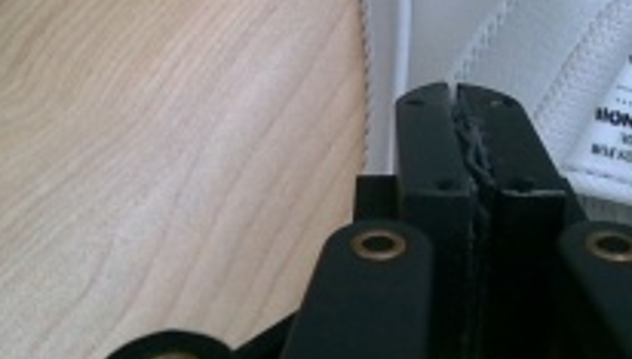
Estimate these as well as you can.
How far away from the viewer does the point at (280, 4) sit?
(a) 9.3 centimetres (b) 4.4 centimetres (c) 2.1 centimetres (d) 19.8 centimetres
-> (d) 19.8 centimetres
The point at (562, 7) is how far from the camera?
(a) 3.6 centimetres (b) 12.6 centimetres (c) 1.9 centimetres (d) 6.7 centimetres
-> (b) 12.6 centimetres
Depth reading at the point at (366, 240)?
(a) 12.2 centimetres (b) 7.7 centimetres
-> (b) 7.7 centimetres
How far does the camera sit from the point at (409, 305)?
(a) 6.6 centimetres (b) 10.1 centimetres (c) 15.3 centimetres (d) 23.4 centimetres
-> (a) 6.6 centimetres
What's the z-distance of the point at (151, 130) from the camera?
(a) 32.9 centimetres (b) 9.4 centimetres (c) 17.6 centimetres
-> (c) 17.6 centimetres
In this image, which is closer: the point at (210, 237) or the point at (523, 133)?
(a) the point at (210, 237) (b) the point at (523, 133)
-> (b) the point at (523, 133)
how far is it the point at (523, 133) to the point at (280, 4)
(a) 7.1 centimetres (b) 12.1 centimetres
-> (b) 12.1 centimetres
what's the real distance the point at (409, 305) to the point at (210, 237)
(a) 10.9 centimetres (b) 6.9 centimetres
-> (a) 10.9 centimetres
